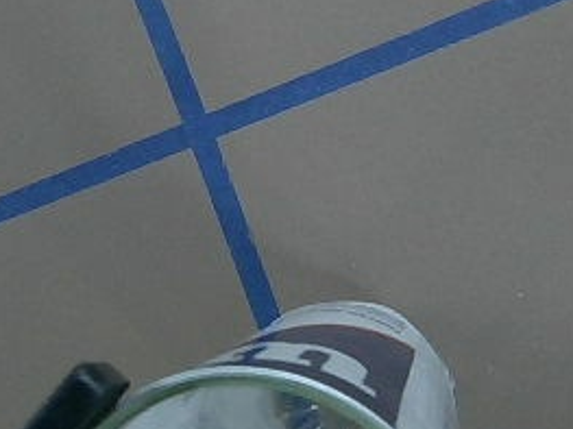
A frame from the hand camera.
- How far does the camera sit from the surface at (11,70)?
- 39.6 cm
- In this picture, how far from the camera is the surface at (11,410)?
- 39.6 cm
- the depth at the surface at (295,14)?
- 38.5 cm
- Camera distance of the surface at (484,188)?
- 37.9 cm
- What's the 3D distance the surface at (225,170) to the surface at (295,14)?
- 6.5 cm
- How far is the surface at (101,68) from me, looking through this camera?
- 39.2 cm
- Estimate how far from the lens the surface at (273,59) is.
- 38.6 cm
